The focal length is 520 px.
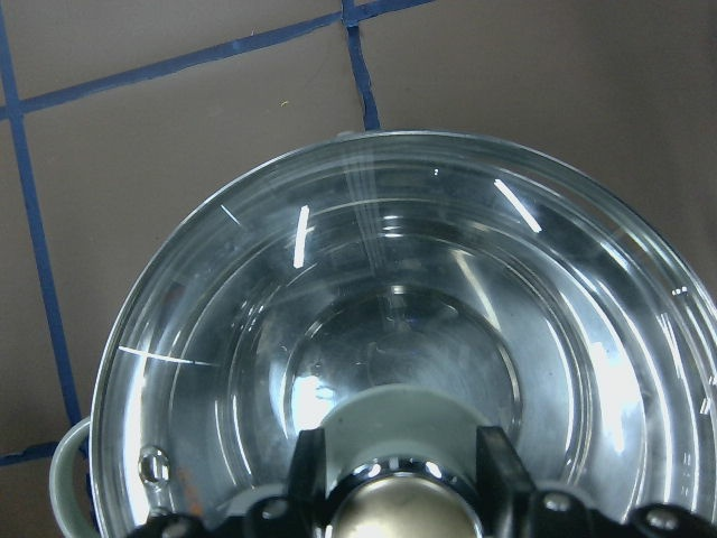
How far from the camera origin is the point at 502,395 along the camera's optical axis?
29.7 centimetres

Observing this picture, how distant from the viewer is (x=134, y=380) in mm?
215

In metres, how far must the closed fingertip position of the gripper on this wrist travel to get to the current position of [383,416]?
0.014

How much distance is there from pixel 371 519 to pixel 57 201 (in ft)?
1.078

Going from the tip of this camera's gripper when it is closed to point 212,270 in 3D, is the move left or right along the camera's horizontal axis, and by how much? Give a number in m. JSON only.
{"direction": "left", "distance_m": 0.077}

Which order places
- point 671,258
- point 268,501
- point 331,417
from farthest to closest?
point 671,258, point 331,417, point 268,501

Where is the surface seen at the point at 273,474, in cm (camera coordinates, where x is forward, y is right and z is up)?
(28.7, -4.8, -11.3)

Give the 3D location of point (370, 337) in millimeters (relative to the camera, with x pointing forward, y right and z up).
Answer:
(308, 6, -41)

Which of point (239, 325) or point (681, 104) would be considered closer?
point (239, 325)

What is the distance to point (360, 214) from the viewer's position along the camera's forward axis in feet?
0.819

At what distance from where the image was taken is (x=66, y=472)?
0.756 feet

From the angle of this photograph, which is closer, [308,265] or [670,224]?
[308,265]

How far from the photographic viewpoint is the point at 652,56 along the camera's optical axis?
324 millimetres

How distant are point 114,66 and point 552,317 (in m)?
0.328

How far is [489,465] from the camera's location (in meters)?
0.137

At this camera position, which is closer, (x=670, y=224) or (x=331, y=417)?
(x=331, y=417)

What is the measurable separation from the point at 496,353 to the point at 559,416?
0.151 ft

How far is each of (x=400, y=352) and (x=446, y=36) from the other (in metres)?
0.204

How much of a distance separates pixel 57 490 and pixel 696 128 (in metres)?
0.398

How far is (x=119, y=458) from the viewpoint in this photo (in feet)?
0.685

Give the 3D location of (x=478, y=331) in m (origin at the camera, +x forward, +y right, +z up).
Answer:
(0.298, 0.067, -0.036)

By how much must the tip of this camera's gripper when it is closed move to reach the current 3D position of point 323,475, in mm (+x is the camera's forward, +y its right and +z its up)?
(-22, -22, 3)

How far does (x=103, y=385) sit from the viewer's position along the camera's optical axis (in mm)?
209

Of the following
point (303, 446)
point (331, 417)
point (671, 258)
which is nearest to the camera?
point (303, 446)

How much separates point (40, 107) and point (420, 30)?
26.8 centimetres

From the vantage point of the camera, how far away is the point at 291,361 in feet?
0.991

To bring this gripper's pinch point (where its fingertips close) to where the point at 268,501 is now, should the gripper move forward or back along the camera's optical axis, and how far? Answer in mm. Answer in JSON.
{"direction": "back", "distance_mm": 48}
